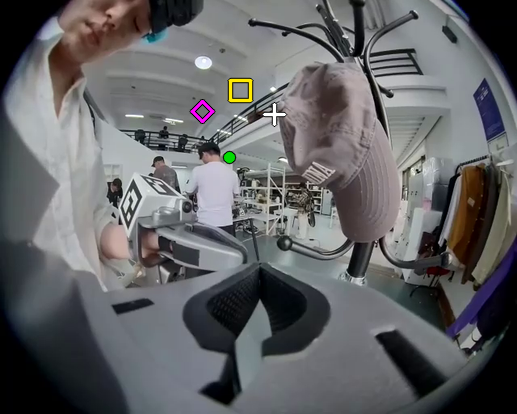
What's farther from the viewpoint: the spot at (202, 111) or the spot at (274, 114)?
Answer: the spot at (202, 111)
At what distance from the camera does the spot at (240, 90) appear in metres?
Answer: ~3.57 meters
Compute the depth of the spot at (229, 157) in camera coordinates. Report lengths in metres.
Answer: ~4.12 meters
